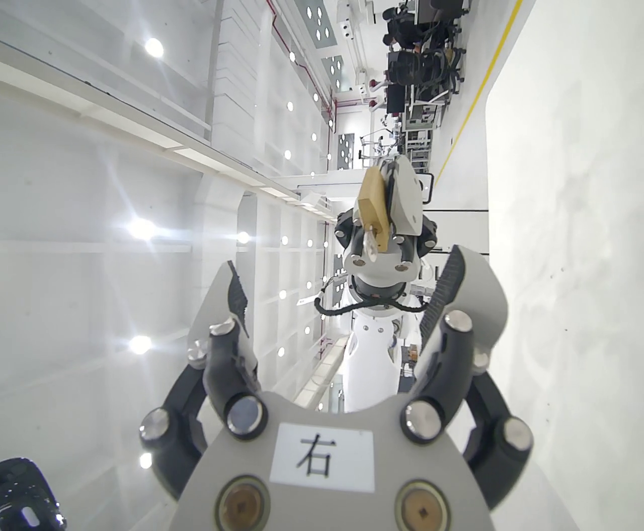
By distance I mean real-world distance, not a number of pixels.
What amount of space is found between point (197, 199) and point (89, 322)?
7.371 ft

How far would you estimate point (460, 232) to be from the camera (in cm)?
214.0

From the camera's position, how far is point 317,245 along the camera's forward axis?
23.542 feet

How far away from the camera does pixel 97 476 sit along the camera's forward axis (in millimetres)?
2582

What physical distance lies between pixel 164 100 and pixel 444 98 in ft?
15.25

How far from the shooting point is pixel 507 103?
0.37 meters

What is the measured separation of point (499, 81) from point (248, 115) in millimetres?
4980

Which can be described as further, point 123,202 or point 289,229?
point 289,229

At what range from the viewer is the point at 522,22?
1.58 metres

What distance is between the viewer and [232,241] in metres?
4.41

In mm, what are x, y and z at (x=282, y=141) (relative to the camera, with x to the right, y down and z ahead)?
(-969, -2626, 5623)

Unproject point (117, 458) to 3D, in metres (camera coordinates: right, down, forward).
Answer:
(-2.768, 2.761, 2.816)

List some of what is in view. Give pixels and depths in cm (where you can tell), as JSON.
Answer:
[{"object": "padlock", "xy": [375, 206], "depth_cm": 15.2}, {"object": "small silver key", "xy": [371, 244]}]

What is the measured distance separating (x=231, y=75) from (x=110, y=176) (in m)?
2.63

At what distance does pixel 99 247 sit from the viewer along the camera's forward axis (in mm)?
2775

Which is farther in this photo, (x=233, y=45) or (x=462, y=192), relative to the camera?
(x=233, y=45)

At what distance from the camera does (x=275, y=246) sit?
5.61 meters

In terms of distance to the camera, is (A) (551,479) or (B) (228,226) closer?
(A) (551,479)
